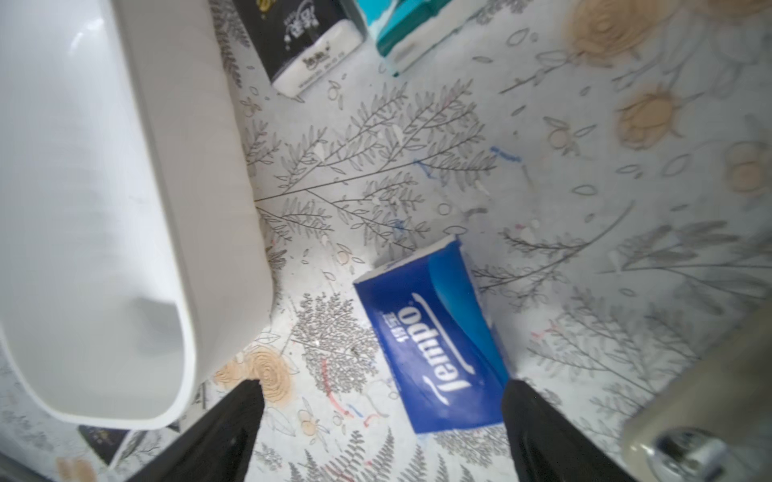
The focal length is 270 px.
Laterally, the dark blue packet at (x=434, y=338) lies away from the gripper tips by 0.02 metres right.
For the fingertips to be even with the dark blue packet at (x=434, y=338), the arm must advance 0.02 metres.
